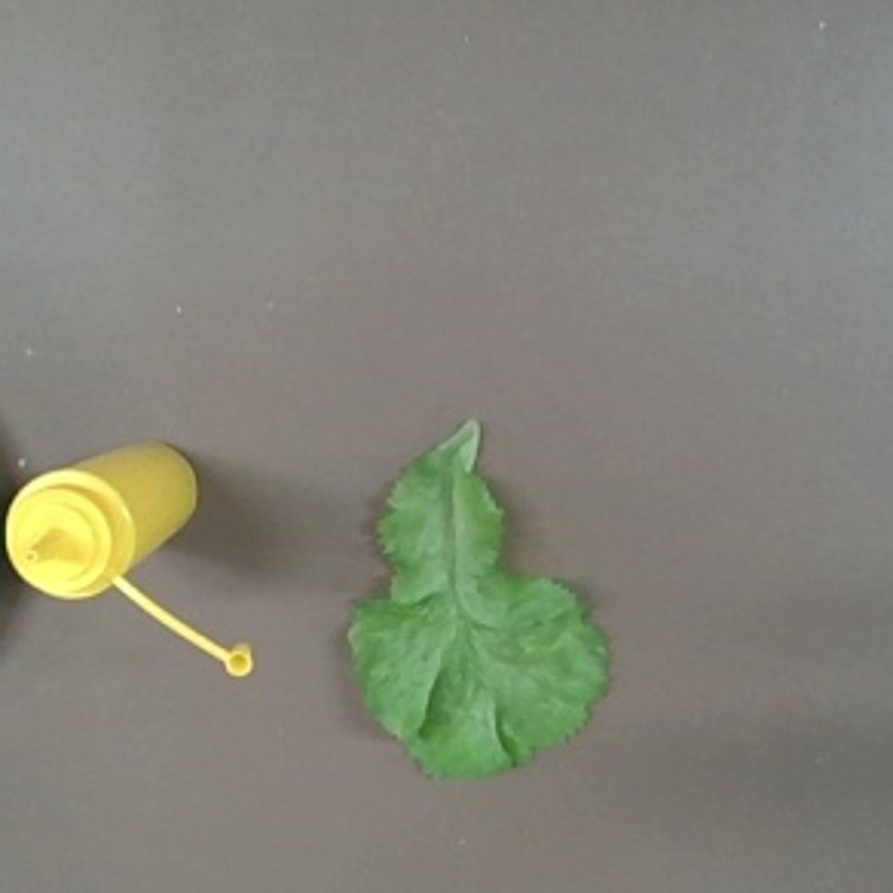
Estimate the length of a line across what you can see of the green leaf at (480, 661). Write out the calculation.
Actual size ~ 13.8 cm
Endpoints: (389, 510), (534, 751)
Size in pixels = sqrt((534 - 389)**2 + (751 - 510)**2) = 281 px
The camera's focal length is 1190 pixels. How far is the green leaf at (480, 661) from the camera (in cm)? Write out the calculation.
Distance from the camera = focal length * actual size / size in pixels = 1190 * 13.8 / 281 = 58.4 cm
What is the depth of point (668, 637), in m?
0.571
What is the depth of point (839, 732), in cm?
57.6
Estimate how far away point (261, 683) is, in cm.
58.1
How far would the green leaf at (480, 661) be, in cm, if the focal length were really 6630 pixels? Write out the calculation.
Distance from the camera = focal length * actual size / size in pixels = 6630 * 13.8 / 281 = 325.6 cm
